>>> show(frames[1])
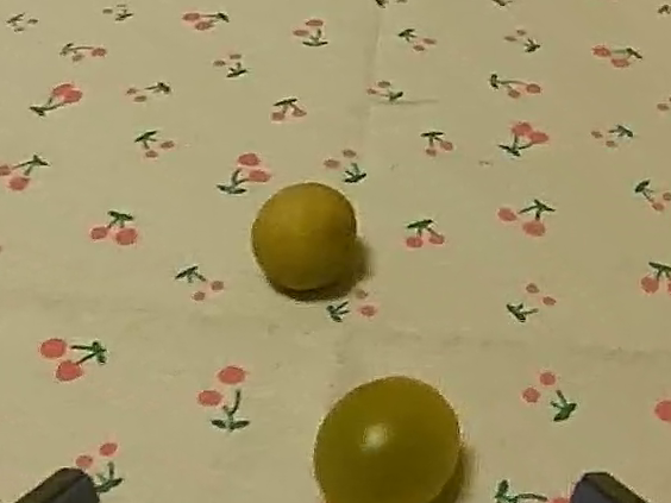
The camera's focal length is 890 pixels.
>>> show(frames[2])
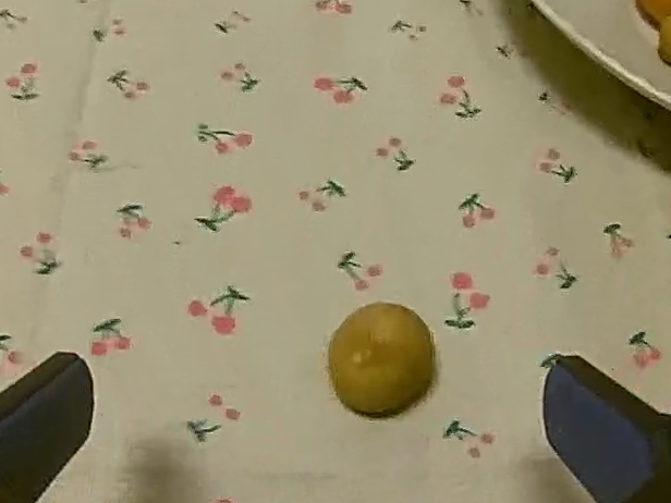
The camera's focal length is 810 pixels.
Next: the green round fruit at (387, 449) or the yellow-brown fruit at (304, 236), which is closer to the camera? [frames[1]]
green round fruit
